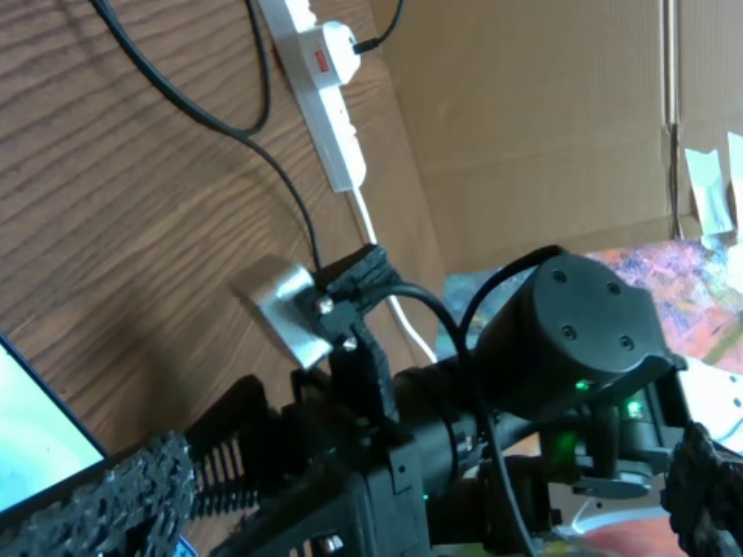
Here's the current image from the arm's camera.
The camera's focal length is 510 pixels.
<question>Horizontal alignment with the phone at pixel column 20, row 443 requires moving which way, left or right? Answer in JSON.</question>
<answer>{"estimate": "left"}</answer>
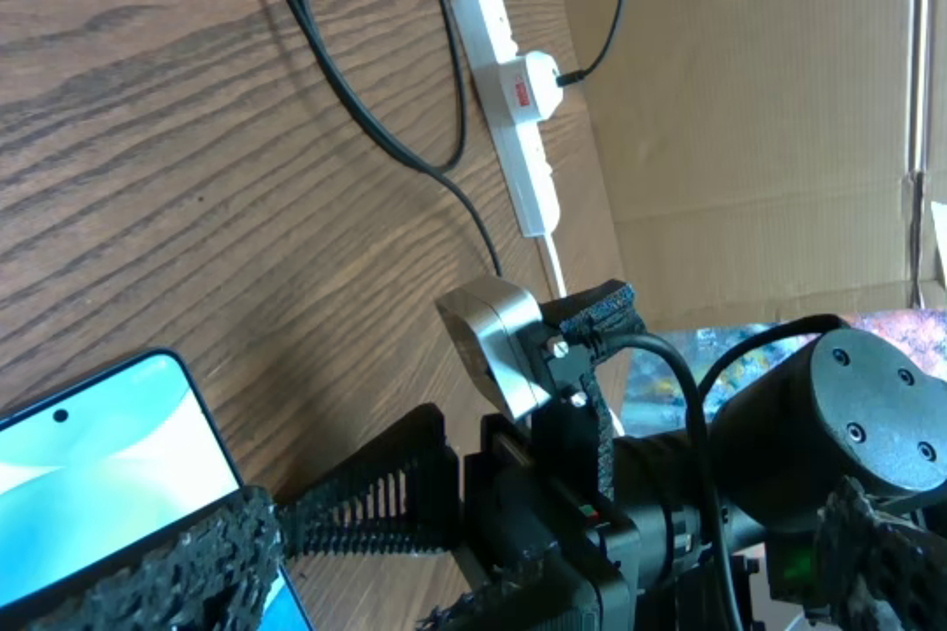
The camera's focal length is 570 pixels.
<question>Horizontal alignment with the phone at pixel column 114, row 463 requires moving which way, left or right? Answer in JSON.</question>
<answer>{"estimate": "left"}</answer>
